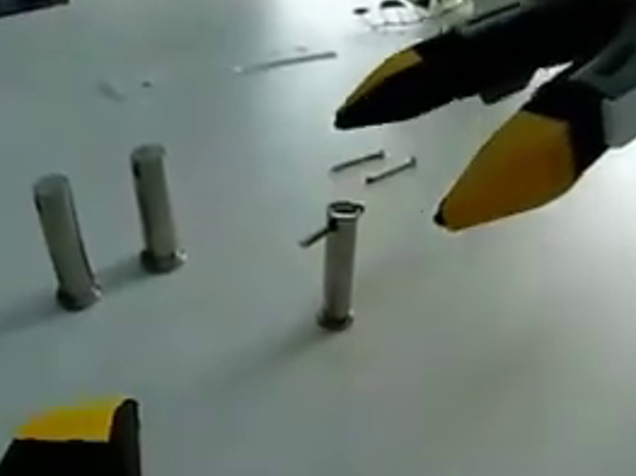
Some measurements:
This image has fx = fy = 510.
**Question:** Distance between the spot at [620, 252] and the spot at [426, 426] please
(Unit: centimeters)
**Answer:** I get 19.9 cm.

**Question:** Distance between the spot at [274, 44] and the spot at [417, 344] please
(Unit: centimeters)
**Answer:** I get 52.6 cm.

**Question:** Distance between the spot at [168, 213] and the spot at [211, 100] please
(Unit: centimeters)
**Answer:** I get 24.5 cm.

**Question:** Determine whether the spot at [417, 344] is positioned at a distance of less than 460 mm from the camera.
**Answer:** Yes.

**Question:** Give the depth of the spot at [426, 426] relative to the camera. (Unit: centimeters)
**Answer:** About 20.0 cm.

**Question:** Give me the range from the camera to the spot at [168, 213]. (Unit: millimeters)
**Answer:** Approximately 258 mm.

